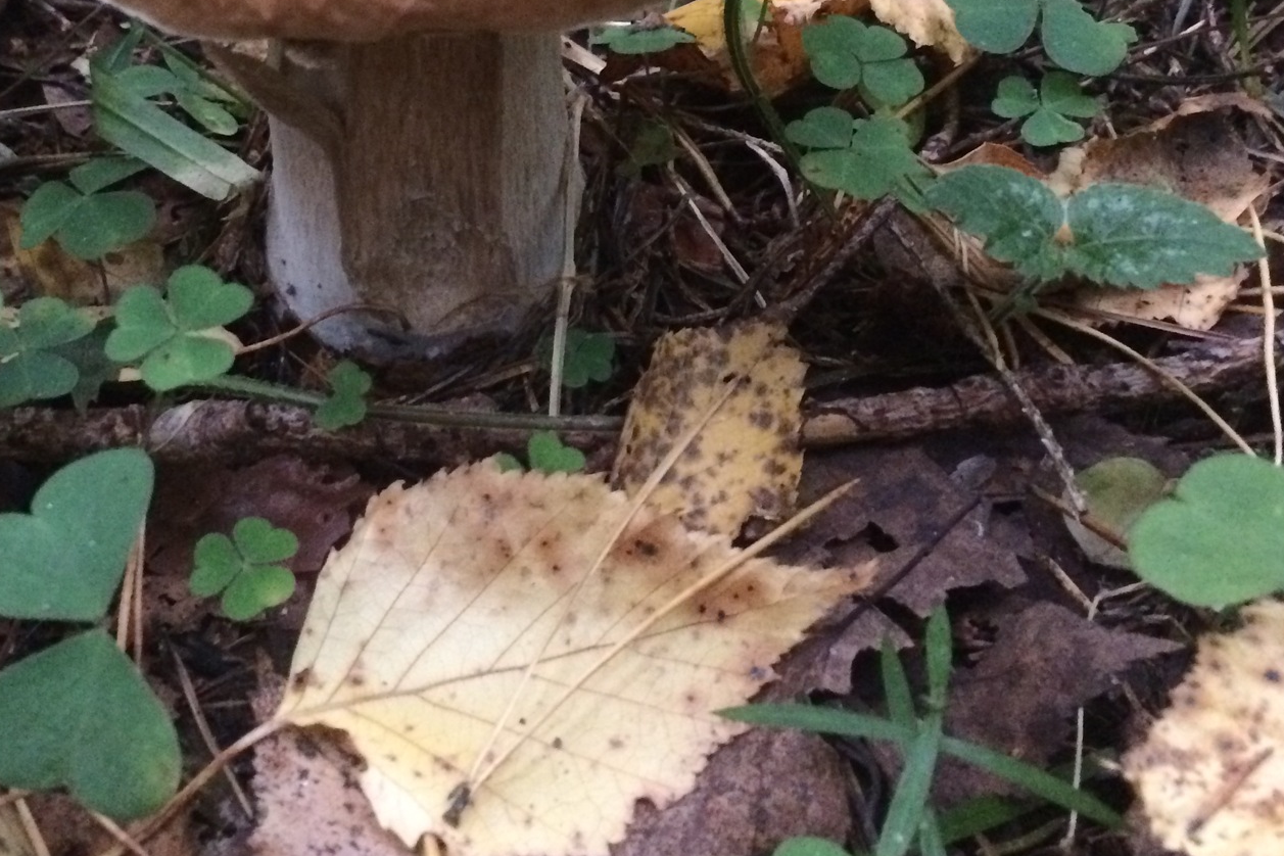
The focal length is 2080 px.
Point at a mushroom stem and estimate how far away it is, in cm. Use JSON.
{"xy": [413, 186], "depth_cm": 26.2}
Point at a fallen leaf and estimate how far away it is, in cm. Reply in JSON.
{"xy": [535, 659], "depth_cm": 21.8}
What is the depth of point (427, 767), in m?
0.209
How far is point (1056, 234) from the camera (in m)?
0.248
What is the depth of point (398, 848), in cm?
20.6
